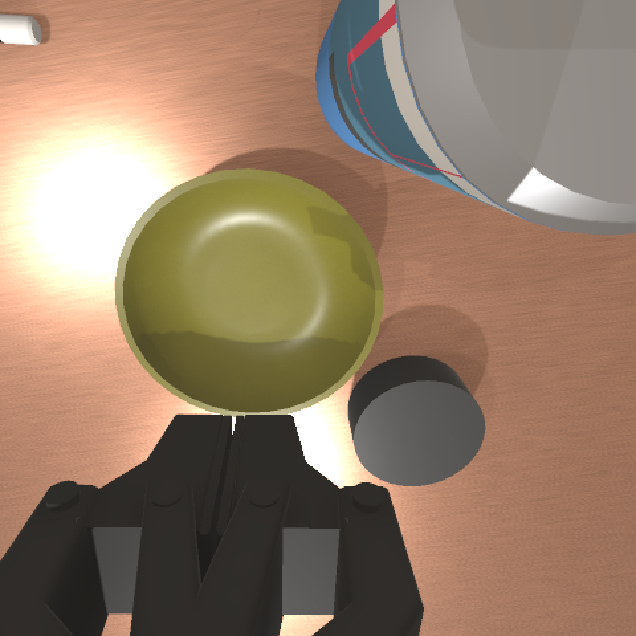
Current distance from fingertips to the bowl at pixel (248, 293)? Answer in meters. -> ~0.104m
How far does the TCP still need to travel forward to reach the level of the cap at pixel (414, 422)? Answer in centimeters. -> ~8.6cm
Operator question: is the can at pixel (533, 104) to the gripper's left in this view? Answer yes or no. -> no
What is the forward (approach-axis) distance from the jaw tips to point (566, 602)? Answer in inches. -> ~4.3in
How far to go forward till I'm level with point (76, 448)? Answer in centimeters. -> ~10.8cm
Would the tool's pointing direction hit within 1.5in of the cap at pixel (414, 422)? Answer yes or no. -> no
